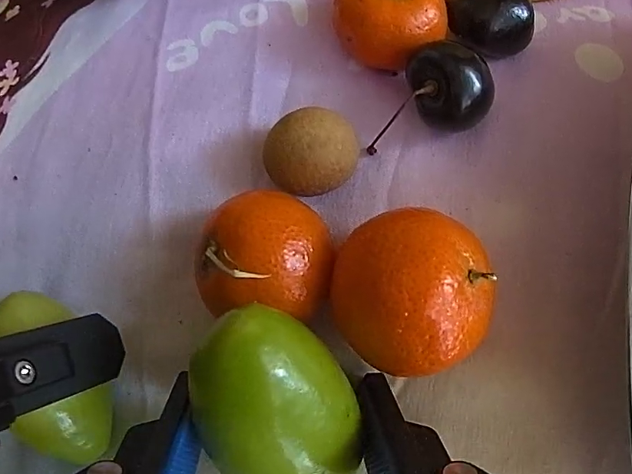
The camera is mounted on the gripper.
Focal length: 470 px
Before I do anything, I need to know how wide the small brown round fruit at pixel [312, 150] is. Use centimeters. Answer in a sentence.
Edge to edge, the small brown round fruit at pixel [312, 150] spans 2.7 centimeters.

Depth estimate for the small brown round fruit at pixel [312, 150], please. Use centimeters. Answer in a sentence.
In this image, the depth of the small brown round fruit at pixel [312, 150] is roughly 12.2 centimeters.

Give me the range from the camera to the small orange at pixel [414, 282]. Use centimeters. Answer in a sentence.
The small orange at pixel [414, 282] has a depth from the camera of 9.6 centimeters.

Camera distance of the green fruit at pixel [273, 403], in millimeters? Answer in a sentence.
The z-distance from the camera to the green fruit at pixel [273, 403] is 89 millimeters.

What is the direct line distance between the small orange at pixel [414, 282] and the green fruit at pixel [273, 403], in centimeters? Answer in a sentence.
Taking depth into account, the small orange at pixel [414, 282] and the green fruit at pixel [273, 403] are 3.8 centimeters apart.

